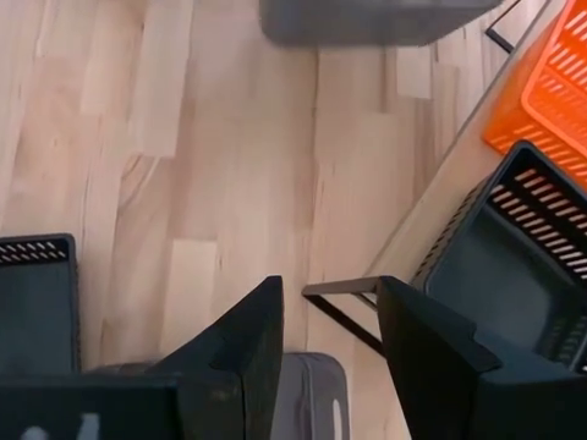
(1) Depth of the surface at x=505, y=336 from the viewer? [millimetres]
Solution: 283 mm.
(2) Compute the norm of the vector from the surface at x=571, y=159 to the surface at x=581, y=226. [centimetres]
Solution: 4.2 cm.
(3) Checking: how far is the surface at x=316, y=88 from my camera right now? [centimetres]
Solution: 43.3 cm.
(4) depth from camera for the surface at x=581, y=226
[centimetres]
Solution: 24.2 cm.
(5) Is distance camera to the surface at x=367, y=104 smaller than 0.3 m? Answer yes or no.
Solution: No.
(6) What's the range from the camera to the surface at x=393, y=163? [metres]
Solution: 0.435 m.
